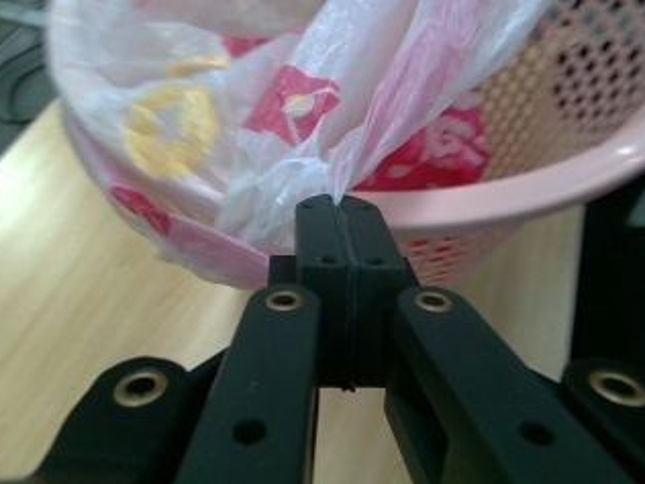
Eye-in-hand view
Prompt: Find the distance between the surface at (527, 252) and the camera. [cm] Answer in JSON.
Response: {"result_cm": 40.0}

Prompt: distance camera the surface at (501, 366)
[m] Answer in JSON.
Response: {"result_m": 0.063}

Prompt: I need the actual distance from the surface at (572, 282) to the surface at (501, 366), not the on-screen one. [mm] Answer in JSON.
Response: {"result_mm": 373}

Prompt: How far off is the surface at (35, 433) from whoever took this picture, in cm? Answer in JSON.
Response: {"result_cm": 33.2}

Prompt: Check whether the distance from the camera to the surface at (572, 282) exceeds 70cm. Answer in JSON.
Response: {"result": false}

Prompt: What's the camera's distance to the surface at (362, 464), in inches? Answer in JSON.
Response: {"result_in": 12.6}

